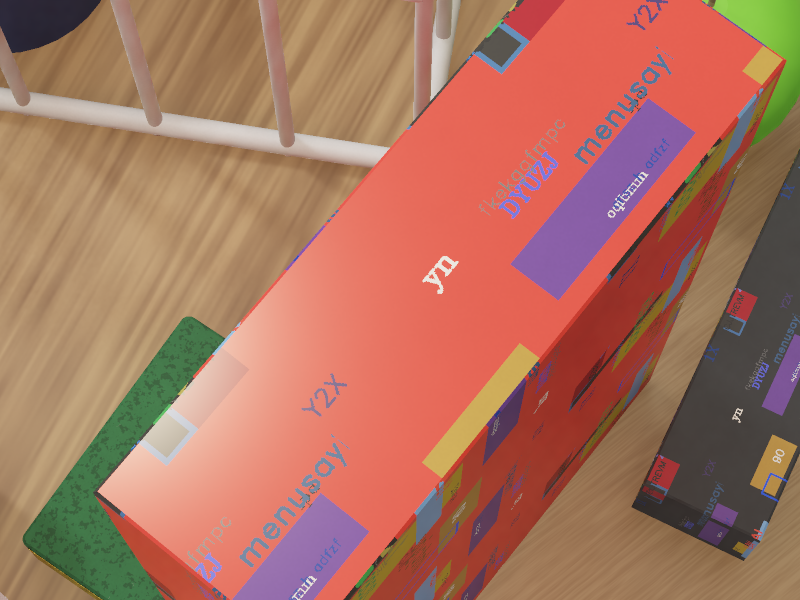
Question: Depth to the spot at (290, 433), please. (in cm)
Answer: 47.4

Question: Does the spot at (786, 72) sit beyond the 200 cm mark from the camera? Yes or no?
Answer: No.

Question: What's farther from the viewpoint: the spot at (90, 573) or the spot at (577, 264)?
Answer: spot at (90, 573)

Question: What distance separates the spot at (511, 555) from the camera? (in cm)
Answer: 76.3

